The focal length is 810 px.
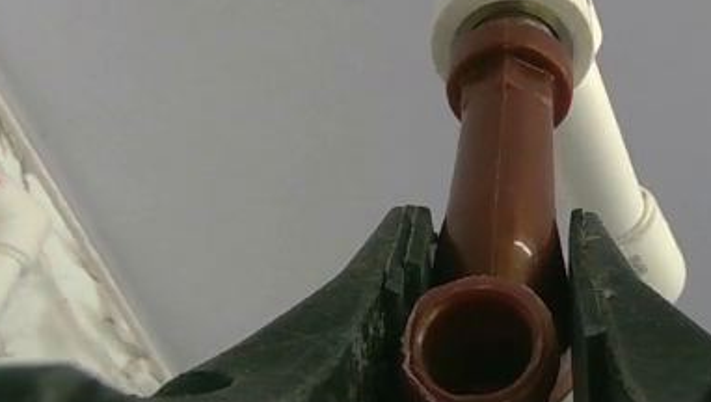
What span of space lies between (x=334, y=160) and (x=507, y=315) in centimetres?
47.8

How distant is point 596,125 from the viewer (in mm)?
232

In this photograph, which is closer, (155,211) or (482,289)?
(482,289)

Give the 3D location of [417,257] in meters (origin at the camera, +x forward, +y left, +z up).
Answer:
(0.119, -0.009, -0.008)

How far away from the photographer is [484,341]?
0.111 meters

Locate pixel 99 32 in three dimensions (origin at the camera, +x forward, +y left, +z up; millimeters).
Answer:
(579, 167, 114)

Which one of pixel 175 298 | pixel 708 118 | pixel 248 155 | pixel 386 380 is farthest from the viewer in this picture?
pixel 175 298

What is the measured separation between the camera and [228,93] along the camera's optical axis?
1.898ft

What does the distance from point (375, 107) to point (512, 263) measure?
44.0cm

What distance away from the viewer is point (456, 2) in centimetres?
17.9

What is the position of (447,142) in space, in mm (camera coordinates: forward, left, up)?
(561, -65, 41)

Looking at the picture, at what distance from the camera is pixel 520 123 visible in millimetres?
155

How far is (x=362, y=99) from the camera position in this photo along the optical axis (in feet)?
1.840

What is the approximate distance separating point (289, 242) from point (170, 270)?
94 mm

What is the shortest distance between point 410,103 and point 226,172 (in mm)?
142

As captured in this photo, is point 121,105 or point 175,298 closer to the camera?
point 121,105

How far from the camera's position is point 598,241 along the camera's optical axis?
118 millimetres

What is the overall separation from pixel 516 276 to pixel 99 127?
52.6 centimetres

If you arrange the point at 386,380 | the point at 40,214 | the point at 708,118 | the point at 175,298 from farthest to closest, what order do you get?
the point at 175,298
the point at 40,214
the point at 708,118
the point at 386,380

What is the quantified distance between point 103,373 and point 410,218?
0.523m

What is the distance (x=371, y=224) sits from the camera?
60.0 cm

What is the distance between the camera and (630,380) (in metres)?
0.069
